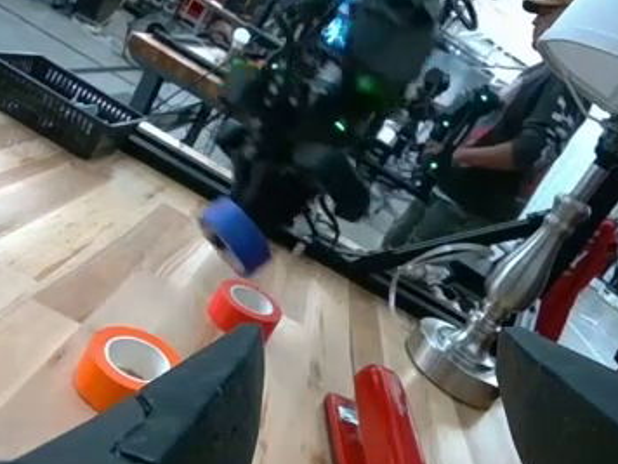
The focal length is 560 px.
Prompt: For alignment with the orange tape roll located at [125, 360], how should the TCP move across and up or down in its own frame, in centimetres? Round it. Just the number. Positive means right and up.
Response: (-14, -13)

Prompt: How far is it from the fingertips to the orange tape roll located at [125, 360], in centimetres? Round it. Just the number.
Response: 29

